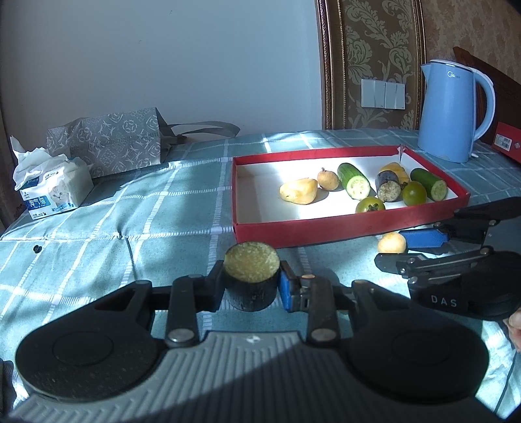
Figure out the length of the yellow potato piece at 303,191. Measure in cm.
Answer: 4.7 cm
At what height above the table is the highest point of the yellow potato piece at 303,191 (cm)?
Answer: 3.0 cm
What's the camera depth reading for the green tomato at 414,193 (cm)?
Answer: 25.9 cm
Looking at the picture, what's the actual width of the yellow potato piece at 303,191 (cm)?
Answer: 3.0 cm
